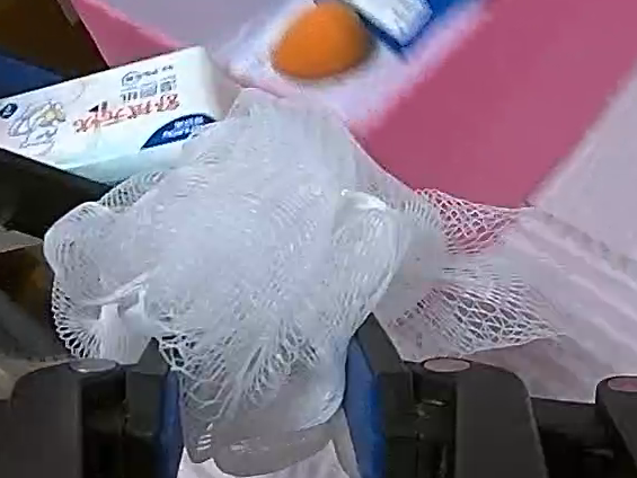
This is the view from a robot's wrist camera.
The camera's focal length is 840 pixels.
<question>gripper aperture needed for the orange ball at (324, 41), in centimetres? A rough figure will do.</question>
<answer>From the image, the width of the orange ball at (324, 41) is estimated at 5 centimetres.</answer>
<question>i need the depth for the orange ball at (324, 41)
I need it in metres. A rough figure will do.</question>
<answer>Along the camera's viewing axis, the orange ball at (324, 41) is 0.43 metres out.</answer>
